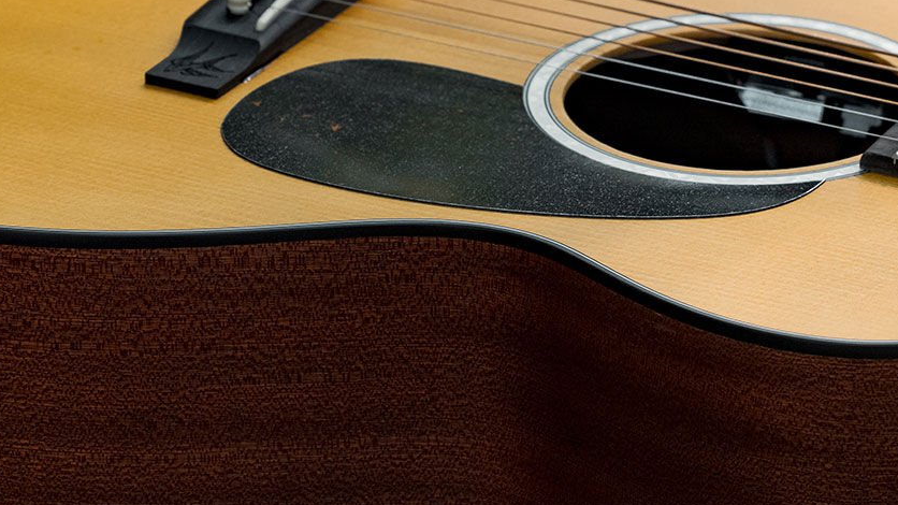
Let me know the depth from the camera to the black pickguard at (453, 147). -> 76.5cm
